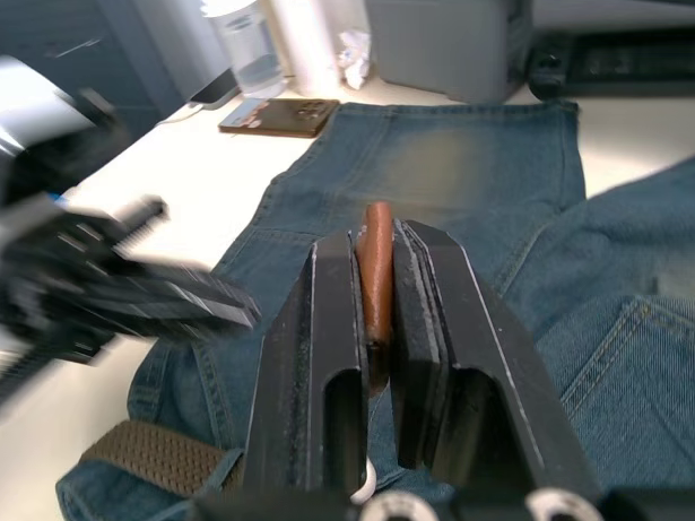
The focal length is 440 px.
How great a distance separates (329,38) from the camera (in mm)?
600

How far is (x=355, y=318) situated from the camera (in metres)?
0.066

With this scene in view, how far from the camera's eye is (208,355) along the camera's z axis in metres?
0.341

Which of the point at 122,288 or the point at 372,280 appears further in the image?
the point at 122,288

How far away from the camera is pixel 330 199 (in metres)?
0.438

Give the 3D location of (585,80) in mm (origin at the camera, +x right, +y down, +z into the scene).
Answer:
(237, -178, 440)

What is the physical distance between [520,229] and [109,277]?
0.281m

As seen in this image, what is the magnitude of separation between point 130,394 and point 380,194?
269mm

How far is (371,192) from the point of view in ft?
1.424

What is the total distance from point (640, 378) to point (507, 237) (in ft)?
0.429

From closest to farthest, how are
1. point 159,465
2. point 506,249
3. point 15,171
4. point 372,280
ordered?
1. point 372,280
2. point 15,171
3. point 159,465
4. point 506,249

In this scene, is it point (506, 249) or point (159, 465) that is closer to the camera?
point (159, 465)

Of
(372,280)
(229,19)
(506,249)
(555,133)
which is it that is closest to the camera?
(372,280)

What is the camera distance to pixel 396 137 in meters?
0.495

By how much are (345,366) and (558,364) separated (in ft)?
0.781

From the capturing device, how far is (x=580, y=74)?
1.464 ft

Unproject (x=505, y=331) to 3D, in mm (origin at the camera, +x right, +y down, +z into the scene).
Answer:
(23, 10, 65)

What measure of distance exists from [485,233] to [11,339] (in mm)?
303

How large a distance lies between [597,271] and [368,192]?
0.214m

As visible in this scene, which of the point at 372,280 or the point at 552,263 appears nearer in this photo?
the point at 372,280

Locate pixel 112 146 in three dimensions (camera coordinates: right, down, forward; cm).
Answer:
(-9.7, -4.7, 18.2)

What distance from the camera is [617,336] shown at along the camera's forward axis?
260 millimetres

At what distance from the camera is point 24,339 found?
181 mm
